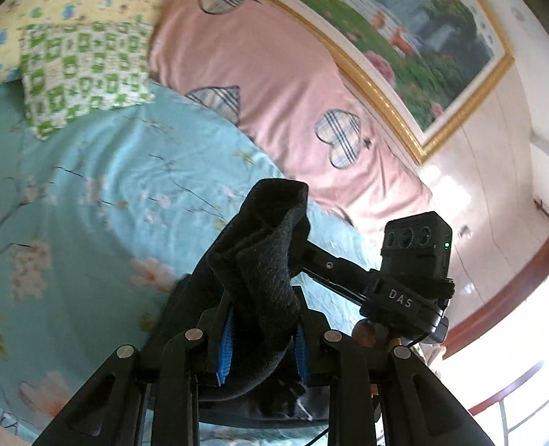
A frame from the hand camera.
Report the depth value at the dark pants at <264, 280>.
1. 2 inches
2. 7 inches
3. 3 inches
3
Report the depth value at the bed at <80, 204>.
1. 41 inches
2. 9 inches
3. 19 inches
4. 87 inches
2
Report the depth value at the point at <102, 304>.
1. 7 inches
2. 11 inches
1
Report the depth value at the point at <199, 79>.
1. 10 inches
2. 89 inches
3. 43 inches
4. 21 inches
4
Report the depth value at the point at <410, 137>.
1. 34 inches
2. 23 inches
1
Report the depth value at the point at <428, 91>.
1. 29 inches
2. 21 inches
1
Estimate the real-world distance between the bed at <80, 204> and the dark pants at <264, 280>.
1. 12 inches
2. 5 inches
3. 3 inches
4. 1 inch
1
